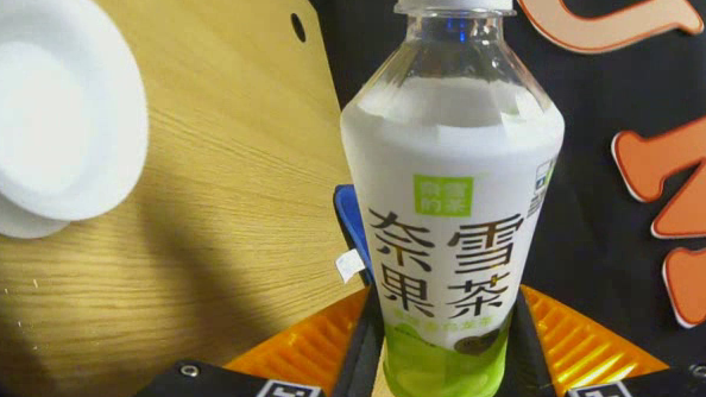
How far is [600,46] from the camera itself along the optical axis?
0.429 metres

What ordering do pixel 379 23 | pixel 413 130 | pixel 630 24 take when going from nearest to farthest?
pixel 413 130 < pixel 630 24 < pixel 379 23

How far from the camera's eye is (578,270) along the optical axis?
1.541ft

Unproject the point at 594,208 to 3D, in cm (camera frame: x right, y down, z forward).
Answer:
(32.6, 2.9, 45.3)

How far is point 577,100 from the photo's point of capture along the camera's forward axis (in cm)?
45.7

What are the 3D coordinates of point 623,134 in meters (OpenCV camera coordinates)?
(0.369, -0.087, 0.427)

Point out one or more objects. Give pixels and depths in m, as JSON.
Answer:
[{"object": "bottle", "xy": [451, 189], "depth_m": 0.077}]

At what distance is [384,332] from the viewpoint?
138 millimetres

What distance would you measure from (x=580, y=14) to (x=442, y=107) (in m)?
0.567

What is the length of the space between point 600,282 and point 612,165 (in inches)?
7.56

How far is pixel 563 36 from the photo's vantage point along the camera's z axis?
0.450 m

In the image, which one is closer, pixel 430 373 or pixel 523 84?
pixel 523 84

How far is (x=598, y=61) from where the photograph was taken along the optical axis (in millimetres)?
434

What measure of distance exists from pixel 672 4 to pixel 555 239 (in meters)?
0.480

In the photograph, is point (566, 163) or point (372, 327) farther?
point (566, 163)

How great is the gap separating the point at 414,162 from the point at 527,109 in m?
0.028

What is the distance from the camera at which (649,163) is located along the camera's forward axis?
412 millimetres

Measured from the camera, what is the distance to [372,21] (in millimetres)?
566
